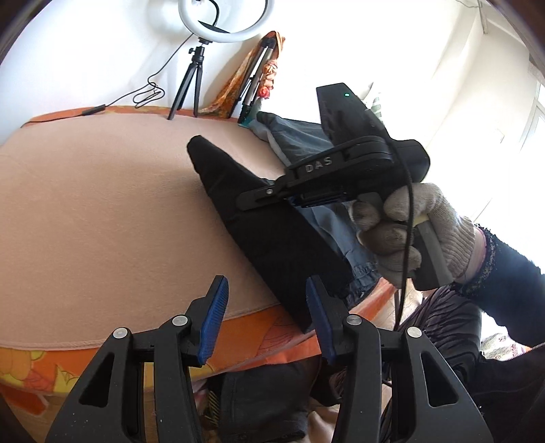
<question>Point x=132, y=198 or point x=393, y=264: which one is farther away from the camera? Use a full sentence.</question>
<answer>Between point x=132, y=198 and point x=393, y=264, the object deeper in the scene is point x=132, y=198.</answer>
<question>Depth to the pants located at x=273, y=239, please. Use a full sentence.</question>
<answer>From where the picture was taken, the pants located at x=273, y=239 is about 190 mm away.</answer>
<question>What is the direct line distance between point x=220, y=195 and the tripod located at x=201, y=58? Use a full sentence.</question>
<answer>Point x=220, y=195 and the tripod located at x=201, y=58 are 430 mm apart.</answer>
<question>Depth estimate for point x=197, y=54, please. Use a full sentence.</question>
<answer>The camera sees point x=197, y=54 at a depth of 366 mm.</answer>
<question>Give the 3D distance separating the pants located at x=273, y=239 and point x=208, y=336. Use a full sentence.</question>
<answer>The actual distance between the pants located at x=273, y=239 and point x=208, y=336 is close to 124 mm.</answer>
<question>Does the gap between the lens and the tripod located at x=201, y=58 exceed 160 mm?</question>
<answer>yes</answer>
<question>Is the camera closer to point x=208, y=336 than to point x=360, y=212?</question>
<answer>yes</answer>
